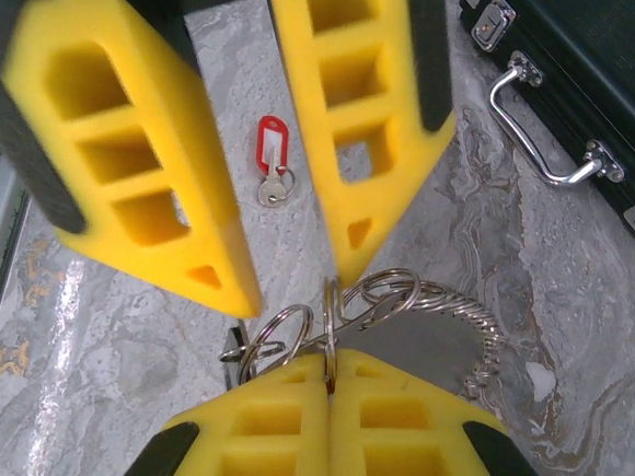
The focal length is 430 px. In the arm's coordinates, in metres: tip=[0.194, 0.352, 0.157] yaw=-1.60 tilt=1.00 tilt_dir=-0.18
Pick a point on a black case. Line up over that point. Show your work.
Black case: at (587, 49)
Going straight down, the gripper lands at: (267, 429)
Offset right in the image ≈ 0.211 m
Offset up in the image ≈ 0.241 m
Image right, in the arm's axes = (cos(yaw), sin(yaw)) = (cos(-1.60), sin(-1.60)) = (-0.029, -1.000)
Image up, in the arm's axes = (-sin(yaw), cos(yaw)) = (1.000, -0.029)
Move = offset right × image right + offset up × image up = 0.211 × (-0.029, -1.000) + 0.241 × (1.000, -0.029) = (0.235, -0.218) m
Goal = tip + move = (0.194, 0.352) + (0.235, -0.218) = (0.429, 0.134) m
Distance to move = √(0.235² + (-0.218)²) = 0.321 m
Lined up already (within 0.02 m)? 0.321 ≥ 0.02, so no
